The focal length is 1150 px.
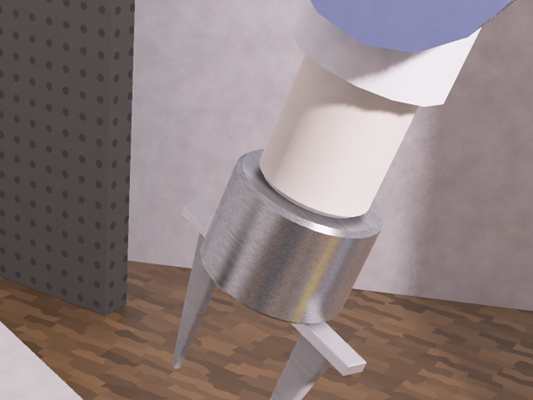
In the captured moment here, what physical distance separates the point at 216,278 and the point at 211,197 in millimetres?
2375

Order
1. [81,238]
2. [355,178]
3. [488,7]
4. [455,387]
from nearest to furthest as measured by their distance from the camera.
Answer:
[488,7] → [355,178] → [455,387] → [81,238]

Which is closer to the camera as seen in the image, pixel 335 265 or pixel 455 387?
pixel 335 265

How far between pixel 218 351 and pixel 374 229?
2082 millimetres

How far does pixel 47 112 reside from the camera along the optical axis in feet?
8.551

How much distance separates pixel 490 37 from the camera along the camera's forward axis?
8.715ft

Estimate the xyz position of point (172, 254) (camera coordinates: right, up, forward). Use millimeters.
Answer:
(-241, -140, 2966)

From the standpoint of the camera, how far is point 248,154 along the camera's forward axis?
534 millimetres

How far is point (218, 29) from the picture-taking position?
9.003 feet

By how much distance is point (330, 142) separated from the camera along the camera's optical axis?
0.489m

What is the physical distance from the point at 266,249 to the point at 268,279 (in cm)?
1.4

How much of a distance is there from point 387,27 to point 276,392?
0.194 meters

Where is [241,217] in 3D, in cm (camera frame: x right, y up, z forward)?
(-1.1, -0.8, 51.0)

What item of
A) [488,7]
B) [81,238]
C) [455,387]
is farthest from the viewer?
[81,238]

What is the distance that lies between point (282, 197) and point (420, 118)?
2.276 m

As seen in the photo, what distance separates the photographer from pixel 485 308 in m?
2.867

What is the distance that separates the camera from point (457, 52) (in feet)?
1.552

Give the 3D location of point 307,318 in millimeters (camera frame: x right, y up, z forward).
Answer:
(19, -54, 521)

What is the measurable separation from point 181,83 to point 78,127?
13.42 inches

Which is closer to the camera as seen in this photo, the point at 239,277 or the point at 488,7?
the point at 488,7

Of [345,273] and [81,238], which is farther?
[81,238]

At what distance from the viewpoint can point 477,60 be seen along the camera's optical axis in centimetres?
267.9

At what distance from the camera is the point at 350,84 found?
47.8cm
